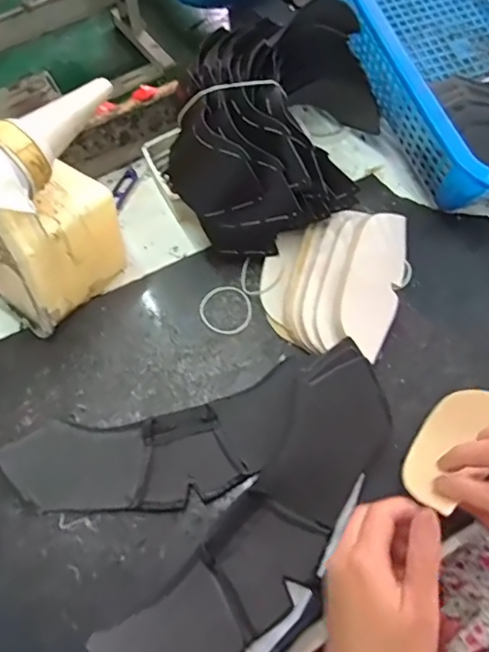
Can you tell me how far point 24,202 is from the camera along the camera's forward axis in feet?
1.430

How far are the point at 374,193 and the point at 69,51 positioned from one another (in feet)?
5.742

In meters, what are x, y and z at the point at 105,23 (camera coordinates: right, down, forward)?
(-0.533, -1.155, 1.865)

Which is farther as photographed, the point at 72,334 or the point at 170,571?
the point at 72,334

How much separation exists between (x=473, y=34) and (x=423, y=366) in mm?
448

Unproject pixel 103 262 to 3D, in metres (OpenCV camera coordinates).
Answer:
(-0.149, -0.069, 0.558)

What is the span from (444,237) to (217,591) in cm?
40.2

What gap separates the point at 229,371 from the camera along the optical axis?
0.528 meters

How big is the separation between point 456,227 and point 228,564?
404mm

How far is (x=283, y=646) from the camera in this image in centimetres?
43.1

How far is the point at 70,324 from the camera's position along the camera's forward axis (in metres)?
0.559

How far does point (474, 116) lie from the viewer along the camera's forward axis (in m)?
0.520

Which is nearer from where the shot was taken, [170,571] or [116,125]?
[170,571]

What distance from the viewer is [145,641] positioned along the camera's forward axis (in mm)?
400

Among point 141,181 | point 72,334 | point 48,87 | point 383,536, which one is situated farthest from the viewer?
point 48,87

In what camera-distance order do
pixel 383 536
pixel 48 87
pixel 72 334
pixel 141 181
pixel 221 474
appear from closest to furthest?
pixel 383 536, pixel 221 474, pixel 72 334, pixel 141 181, pixel 48 87

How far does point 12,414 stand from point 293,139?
373 millimetres

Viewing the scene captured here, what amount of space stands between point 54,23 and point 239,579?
1.990m

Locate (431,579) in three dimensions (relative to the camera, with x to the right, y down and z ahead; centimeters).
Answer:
(10.9, 14.3, 34.2)

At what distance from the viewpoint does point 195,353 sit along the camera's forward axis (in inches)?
21.23

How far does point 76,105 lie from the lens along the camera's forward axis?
0.474 m

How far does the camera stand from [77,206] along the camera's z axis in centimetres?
49.2

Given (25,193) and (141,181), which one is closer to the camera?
(25,193)
